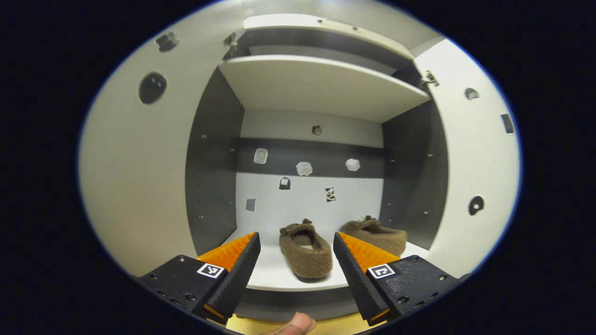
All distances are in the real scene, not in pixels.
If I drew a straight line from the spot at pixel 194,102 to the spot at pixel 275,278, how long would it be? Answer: 13.6 inches.
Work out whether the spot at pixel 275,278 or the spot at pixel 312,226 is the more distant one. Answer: The spot at pixel 312,226.
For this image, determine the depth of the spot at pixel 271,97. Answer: 14.2 inches.
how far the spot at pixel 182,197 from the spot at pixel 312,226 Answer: 10.0 inches.
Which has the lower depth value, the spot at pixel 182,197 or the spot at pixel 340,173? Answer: The spot at pixel 182,197.
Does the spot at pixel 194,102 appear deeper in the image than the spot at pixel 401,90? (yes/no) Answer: No.
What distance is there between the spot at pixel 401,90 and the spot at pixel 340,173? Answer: 13.0 inches.
